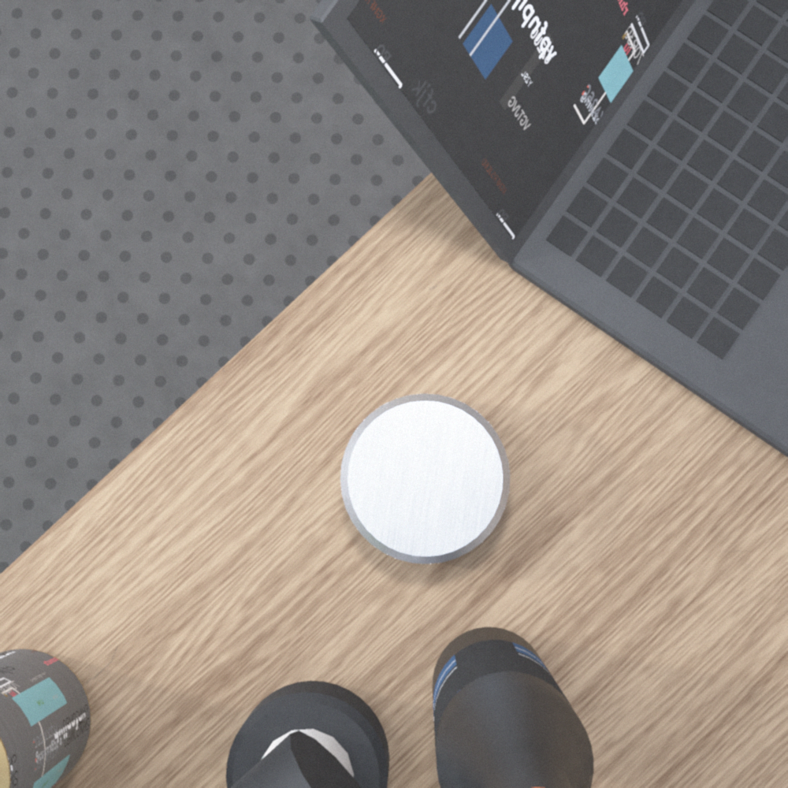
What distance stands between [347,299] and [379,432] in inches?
3.29

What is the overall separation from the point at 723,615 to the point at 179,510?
29.2 centimetres

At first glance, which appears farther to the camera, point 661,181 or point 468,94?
point 661,181

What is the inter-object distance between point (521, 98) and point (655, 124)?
0.315 feet

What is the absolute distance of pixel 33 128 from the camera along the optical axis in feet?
4.308

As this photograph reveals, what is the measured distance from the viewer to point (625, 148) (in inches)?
20.42

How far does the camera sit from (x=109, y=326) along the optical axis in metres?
1.289

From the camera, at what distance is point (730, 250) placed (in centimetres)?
51.3

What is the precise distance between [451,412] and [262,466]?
109 millimetres

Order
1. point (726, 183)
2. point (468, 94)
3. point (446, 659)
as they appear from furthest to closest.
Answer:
point (726, 183) > point (446, 659) > point (468, 94)

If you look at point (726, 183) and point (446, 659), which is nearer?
point (446, 659)

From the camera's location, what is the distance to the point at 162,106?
131.1cm

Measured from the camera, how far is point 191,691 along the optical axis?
0.515 m

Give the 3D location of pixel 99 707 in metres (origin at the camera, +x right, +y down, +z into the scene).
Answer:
(-0.155, 0.165, 0.516)

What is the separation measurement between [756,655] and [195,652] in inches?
11.57

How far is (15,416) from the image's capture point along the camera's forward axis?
1283 millimetres

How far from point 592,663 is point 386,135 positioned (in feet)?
3.058

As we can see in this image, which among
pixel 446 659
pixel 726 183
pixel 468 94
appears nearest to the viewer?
pixel 468 94

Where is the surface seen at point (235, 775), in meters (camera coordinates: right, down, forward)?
(-0.077, 0.186, 0.477)

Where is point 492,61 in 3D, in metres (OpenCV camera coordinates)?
(0.044, -0.149, 0.440)

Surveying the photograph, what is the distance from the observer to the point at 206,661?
516mm

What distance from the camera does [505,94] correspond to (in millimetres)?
455
